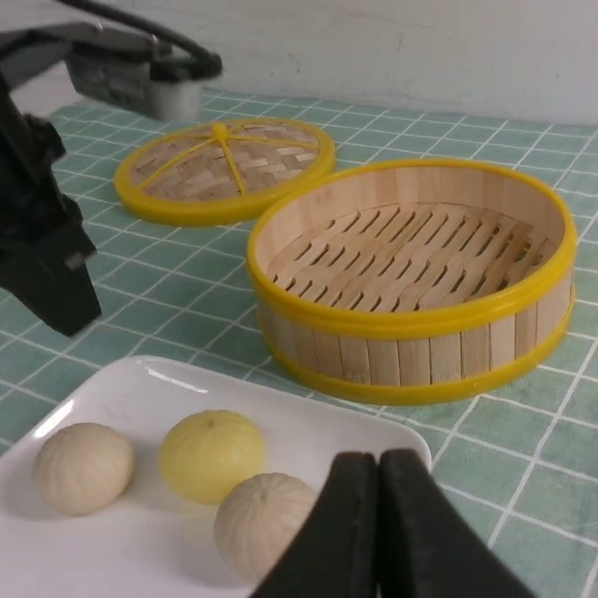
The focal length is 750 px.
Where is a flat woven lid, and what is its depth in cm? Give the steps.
Location: (225, 165)
Opposite edges: (115, 189), (335, 156)
Size in pixels = √((335 - 115)² + (189 - 156)²) = 222 px
Real size ≈ 19.8 cm
Depth = focal length · real size / size in pixels = 750 · 19.8 / 222 = 66.9 cm
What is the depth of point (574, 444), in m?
0.391
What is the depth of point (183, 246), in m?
0.610
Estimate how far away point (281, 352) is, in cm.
45.4
